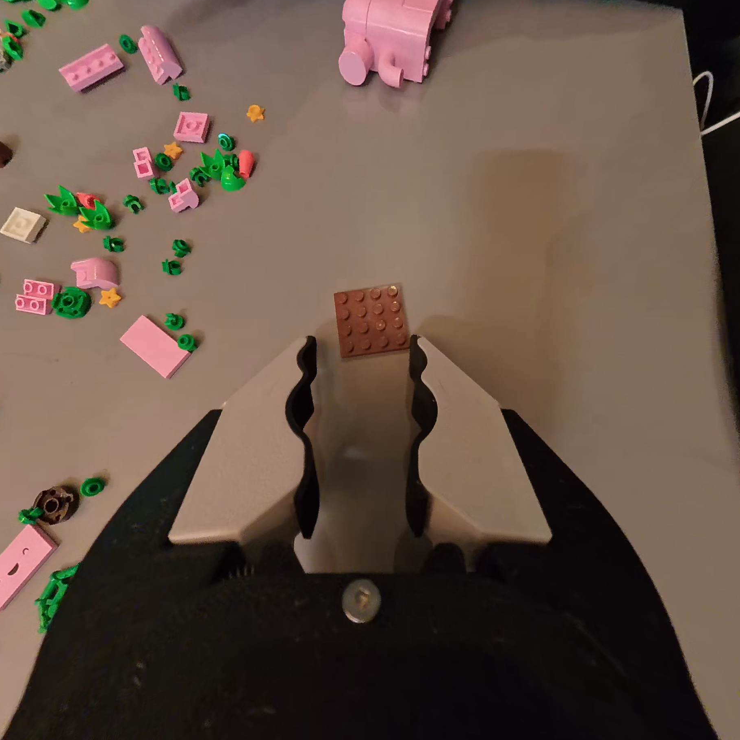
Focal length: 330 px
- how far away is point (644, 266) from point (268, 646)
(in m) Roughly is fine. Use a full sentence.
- A straight line from point (268, 646) to point (644, 266) would be 0.20m long.
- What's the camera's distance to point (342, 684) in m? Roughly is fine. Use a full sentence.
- Relative to the camera, point (342, 684) sits at a depth of 0.04m.
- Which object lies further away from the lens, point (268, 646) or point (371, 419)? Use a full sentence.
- Ranking point (268, 646) and point (371, 419) by depth, the farther comes out as point (371, 419).
